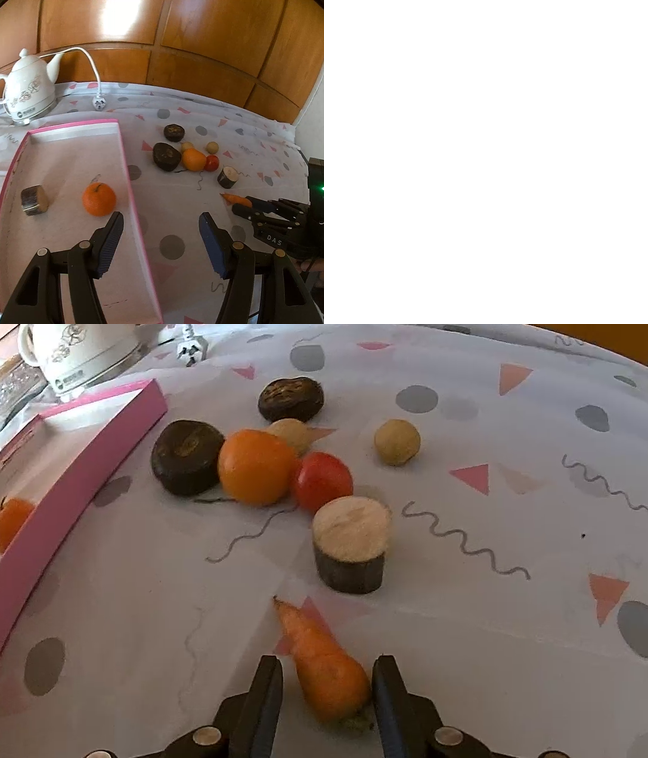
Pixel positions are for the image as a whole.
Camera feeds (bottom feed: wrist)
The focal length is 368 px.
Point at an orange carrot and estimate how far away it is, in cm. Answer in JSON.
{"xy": [329, 665], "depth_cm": 11.1}
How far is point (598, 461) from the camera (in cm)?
18.4
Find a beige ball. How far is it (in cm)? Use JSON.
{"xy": [395, 442], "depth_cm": 18.5}
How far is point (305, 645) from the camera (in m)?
0.12
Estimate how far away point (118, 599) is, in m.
0.15
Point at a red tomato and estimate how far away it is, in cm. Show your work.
Pixel: (324, 481)
Endpoints: (292, 493), (345, 466)
Size in pixels = sqrt((345 - 292)^2 + (493 - 466)^2) = 59 px
True size: about 2.8 cm
Distance = focal length * true size / size in pixels = 368 * 2.8 / 59 = 17.5 cm
